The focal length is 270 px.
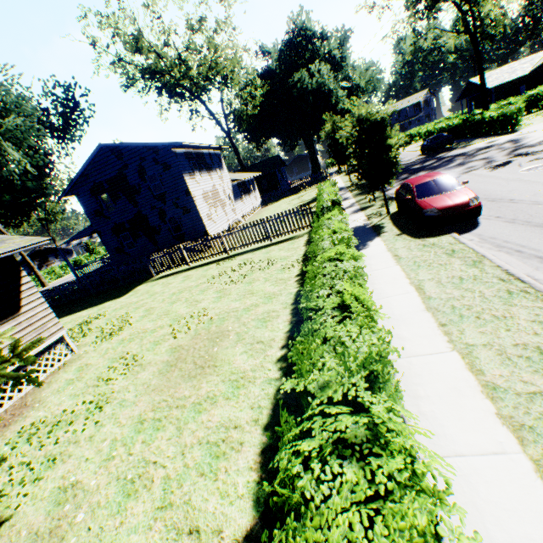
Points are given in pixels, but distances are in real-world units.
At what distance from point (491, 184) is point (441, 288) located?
32.6 feet

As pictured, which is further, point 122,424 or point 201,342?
point 201,342

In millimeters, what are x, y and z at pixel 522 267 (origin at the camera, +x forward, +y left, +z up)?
(6285, -5804, 88)

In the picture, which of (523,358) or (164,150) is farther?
(164,150)

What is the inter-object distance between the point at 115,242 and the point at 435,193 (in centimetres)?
2462

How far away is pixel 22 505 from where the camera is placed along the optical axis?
4.94 m

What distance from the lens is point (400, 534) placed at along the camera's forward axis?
1532mm

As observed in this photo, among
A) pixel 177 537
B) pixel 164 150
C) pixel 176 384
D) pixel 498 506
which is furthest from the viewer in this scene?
pixel 164 150

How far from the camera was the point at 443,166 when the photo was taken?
20.8 metres

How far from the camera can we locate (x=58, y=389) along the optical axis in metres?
8.73

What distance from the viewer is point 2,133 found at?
19.3 m

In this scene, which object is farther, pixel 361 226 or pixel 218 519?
pixel 361 226

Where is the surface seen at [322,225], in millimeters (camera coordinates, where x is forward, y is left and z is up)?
(9438, -1784, 1607)

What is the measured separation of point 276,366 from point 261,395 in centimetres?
79

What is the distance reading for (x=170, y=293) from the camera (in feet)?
48.0

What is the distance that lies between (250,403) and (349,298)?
2.97 meters

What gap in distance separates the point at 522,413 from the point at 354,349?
2.45 m

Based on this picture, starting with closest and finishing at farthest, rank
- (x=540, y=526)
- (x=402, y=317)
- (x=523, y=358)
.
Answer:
1. (x=540, y=526)
2. (x=523, y=358)
3. (x=402, y=317)

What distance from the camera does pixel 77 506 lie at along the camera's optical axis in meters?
4.51

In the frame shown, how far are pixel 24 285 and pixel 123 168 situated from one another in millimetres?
14705

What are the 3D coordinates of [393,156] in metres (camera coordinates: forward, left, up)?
(11.90, -5.34, 5.04)

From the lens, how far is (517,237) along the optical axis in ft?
24.9

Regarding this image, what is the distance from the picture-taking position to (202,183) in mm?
23578
